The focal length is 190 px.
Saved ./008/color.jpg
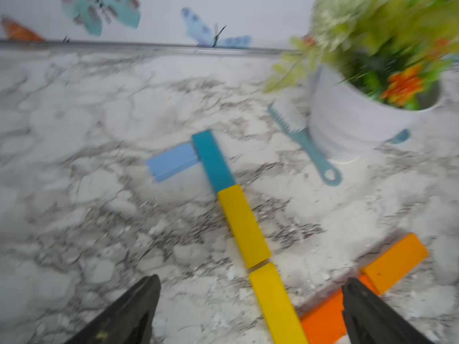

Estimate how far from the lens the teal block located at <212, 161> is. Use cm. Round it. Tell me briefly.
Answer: About 26 cm.
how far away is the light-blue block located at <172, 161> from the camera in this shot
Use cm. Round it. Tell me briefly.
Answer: Somewhere near 26 cm.
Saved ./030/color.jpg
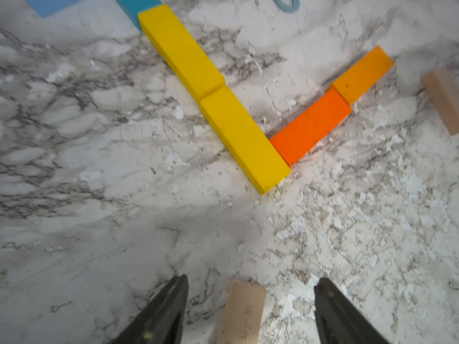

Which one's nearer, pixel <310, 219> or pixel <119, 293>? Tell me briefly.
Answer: Closer: pixel <119, 293>
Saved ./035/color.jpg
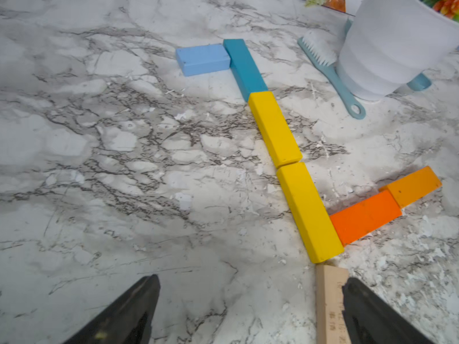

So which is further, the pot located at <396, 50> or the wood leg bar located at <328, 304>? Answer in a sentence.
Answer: I'd go with the pot.
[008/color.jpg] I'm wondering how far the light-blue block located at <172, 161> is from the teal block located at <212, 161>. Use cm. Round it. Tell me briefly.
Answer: Looks like 5 cm.
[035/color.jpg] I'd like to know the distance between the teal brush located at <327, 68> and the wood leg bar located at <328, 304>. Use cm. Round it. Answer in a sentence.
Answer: They're about 30 cm apart.
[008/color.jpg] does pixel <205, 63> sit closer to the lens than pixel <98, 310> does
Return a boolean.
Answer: False
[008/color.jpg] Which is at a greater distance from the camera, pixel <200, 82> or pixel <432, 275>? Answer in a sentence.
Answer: Pixel <200, 82> is farther.
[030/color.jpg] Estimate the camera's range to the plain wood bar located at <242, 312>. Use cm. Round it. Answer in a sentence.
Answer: Its depth is about 13 cm.
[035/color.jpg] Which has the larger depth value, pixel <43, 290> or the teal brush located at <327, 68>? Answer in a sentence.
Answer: The teal brush located at <327, 68> is farther.
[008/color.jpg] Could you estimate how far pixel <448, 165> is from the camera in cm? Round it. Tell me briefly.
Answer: Depth: 28 cm.
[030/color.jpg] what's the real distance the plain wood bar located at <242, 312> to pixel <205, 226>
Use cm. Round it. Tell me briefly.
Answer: Best guess: 6 cm.
